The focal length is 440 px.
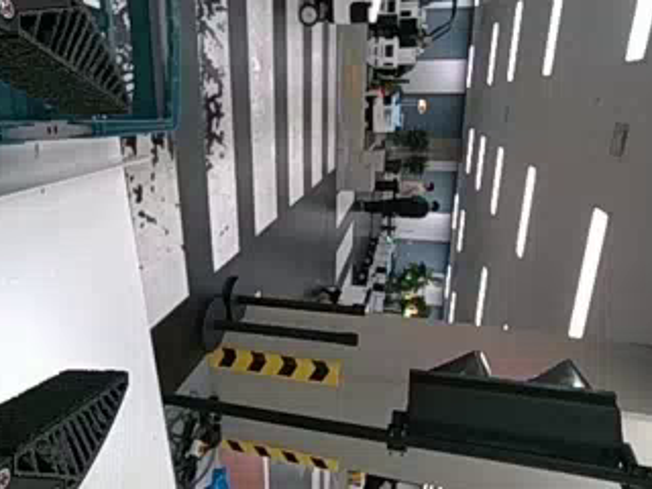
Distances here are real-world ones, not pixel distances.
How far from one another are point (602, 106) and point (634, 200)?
3.734 feet

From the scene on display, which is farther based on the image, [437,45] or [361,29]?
[437,45]

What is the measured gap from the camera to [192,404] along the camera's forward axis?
1.80 meters

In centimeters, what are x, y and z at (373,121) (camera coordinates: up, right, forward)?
(249.2, 95.2, 898.5)

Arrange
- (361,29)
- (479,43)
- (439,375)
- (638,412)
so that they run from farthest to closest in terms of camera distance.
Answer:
(479,43), (361,29), (638,412), (439,375)

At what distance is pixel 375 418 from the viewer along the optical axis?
8.345 ft

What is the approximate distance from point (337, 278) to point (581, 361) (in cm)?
493.6

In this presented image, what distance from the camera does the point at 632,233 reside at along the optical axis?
3305 millimetres

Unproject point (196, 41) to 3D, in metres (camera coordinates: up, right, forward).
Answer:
(1.045, -0.666, 2.217)

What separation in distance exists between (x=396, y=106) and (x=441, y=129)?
17.500 feet

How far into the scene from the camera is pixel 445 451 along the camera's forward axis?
1.63 m

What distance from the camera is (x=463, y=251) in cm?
1156.4

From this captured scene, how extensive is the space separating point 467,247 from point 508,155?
378.0 cm

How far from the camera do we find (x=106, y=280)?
55.9 cm

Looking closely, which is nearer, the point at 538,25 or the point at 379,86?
the point at 538,25

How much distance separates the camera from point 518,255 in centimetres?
644.0

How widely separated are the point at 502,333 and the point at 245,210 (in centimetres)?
195.2

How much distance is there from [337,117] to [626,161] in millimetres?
3694

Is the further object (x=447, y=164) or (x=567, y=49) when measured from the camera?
(x=447, y=164)

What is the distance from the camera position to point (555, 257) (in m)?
4.92

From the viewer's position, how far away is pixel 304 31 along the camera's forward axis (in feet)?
13.91

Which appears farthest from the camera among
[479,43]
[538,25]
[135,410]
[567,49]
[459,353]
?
[479,43]

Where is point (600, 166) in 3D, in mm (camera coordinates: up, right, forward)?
(682, 2367, 3970)
